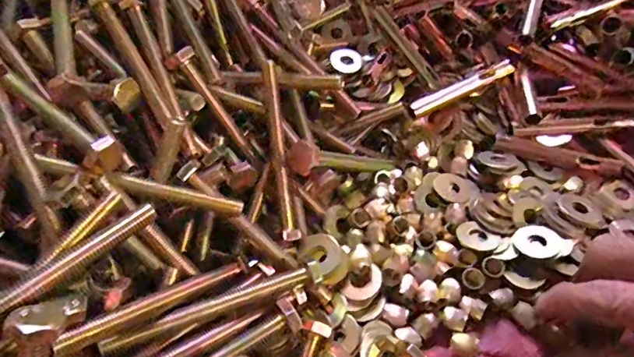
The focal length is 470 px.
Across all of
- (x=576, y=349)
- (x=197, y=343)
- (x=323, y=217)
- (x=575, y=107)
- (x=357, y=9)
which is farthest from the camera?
(x=357, y=9)

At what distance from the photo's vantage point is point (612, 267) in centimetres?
22.0

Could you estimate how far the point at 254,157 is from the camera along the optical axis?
28.5 cm

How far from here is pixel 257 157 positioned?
0.288 metres

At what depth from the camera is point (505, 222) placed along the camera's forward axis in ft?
0.933

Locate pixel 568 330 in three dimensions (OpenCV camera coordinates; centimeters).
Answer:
(13.1, 7.9, 24.3)

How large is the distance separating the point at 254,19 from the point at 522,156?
0.205 m

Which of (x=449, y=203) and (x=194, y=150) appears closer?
(x=194, y=150)

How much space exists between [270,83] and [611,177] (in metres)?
0.236

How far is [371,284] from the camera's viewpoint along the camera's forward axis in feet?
0.862

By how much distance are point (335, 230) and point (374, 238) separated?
26mm

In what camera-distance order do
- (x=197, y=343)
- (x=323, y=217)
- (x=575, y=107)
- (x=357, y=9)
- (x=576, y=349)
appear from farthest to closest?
1. (x=357, y=9)
2. (x=575, y=107)
3. (x=323, y=217)
4. (x=576, y=349)
5. (x=197, y=343)

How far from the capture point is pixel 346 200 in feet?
0.990

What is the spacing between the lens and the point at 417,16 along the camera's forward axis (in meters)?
0.347

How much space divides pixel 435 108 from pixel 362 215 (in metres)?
0.103

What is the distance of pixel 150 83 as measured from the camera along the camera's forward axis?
0.825ft

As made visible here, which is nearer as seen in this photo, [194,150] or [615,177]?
[194,150]

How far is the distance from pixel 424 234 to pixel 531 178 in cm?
9.1

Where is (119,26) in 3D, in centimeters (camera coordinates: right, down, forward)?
(-11.3, -8.7, 26.9)

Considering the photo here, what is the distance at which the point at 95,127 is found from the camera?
0.789 feet

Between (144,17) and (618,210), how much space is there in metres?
0.312

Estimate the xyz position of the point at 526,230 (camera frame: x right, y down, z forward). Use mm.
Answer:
(125, 31, 279)

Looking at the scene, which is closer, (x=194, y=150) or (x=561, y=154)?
(x=194, y=150)
